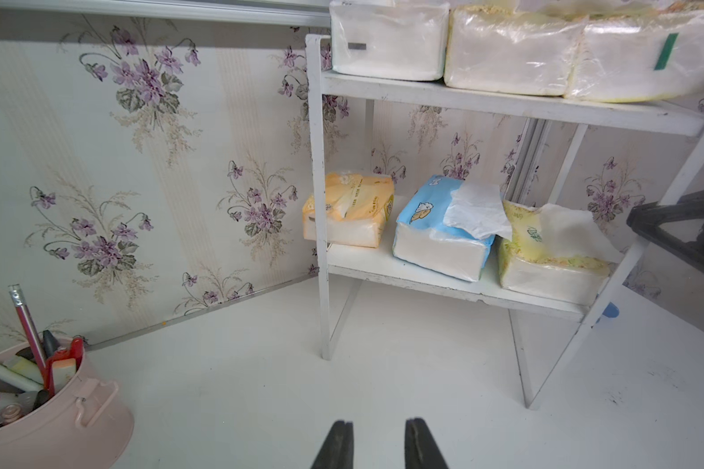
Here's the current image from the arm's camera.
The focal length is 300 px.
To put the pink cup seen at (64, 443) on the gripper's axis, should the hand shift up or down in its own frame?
To aim directly at the pink cup seen at (64, 443), the end effector must shift, in its own frame, down.
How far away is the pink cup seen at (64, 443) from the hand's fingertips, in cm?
The pink cup seen at (64, 443) is 35.4 cm away.
